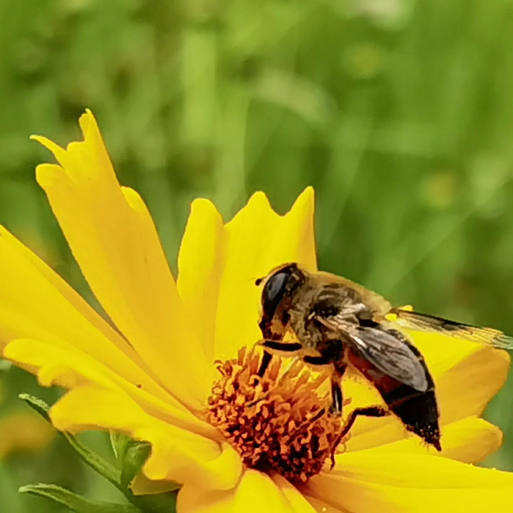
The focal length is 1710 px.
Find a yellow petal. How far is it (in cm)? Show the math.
Pixel: (125, 262)
Endpoints: (48, 140), (199, 408)
Span in pixels = √((199 − 48)² + (408 − 140)²) = 308 px
Real span ≈ 1.9 cm
Depth = focal length × real span ÷ span in pixels = 1710 × 1.9 ÷ 308 = 10.5 cm
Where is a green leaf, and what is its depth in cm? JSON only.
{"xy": [98, 510], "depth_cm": 9.1}
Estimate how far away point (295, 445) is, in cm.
10.7
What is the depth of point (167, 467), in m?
0.091
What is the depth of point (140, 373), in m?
0.104
